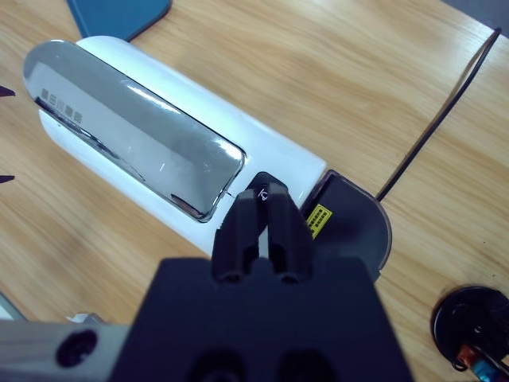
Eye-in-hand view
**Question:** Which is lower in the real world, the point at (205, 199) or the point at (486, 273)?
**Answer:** The point at (486, 273).

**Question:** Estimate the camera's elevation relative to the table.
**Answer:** Approximately 34.8 centimetres.

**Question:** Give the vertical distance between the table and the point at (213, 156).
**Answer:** Approximately 22.1 centimetres.

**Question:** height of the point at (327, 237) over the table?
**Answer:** Approximately 16.8 centimetres.

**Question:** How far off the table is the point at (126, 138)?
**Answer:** Approximately 22.1 centimetres.

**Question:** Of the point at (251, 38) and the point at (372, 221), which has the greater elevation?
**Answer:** The point at (372, 221).

